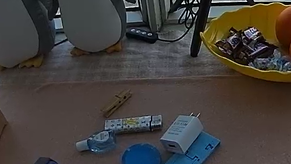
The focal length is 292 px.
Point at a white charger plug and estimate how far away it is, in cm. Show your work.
Position in the image: (181, 134)
Edges: (168, 152), (196, 115)
Apparent size = √((196 − 168)² + (152 − 115)²) = 46 px
True size ≈ 5.9 cm
Distance from the camera = focal length × true size ÷ apparent size = 292 × 5.9 ÷ 46 = 37.5 cm
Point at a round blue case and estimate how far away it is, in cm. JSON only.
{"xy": [141, 160], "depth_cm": 35.0}
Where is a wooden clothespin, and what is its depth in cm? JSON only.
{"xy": [116, 103], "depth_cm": 43.3}
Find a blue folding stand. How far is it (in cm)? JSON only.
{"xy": [193, 156], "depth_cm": 35.7}
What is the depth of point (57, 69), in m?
0.53
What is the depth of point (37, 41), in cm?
52.5
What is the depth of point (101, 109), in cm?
42.2
